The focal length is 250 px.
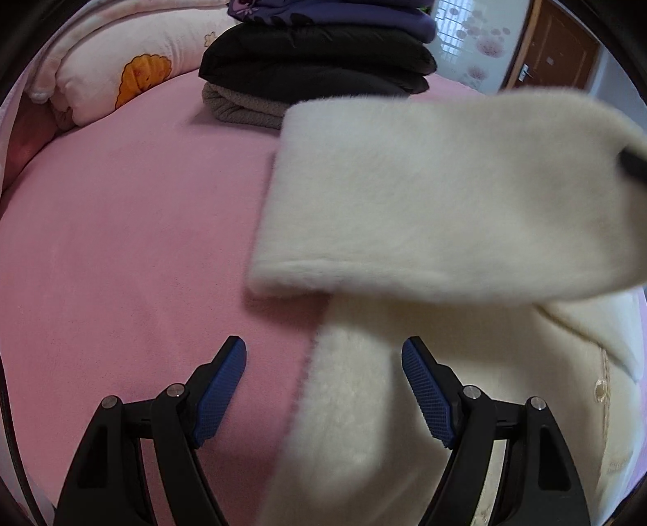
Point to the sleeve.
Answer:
(437, 198)

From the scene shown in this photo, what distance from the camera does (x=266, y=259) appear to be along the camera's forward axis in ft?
0.36

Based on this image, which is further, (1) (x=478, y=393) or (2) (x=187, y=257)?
(2) (x=187, y=257)

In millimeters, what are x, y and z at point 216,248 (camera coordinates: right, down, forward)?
(-66, -9, 145)

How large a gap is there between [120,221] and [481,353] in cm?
27.1

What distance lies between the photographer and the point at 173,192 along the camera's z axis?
174 millimetres

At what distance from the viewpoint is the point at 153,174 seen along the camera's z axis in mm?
189

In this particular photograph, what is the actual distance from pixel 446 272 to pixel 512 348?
0.09 meters

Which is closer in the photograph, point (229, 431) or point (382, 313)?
point (229, 431)

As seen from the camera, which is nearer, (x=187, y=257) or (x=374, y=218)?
(x=374, y=218)

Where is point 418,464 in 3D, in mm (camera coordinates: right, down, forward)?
(44, 91, 82)

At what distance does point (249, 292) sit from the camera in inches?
5.18

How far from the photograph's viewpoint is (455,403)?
2.42 inches

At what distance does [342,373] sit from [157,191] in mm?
199

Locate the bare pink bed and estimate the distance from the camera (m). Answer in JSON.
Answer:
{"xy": [118, 243], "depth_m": 0.140}

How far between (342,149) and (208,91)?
25.5 cm

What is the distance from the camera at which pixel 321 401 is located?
0.302 ft

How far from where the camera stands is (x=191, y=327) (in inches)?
4.55

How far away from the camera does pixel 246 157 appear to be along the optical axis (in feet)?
0.70
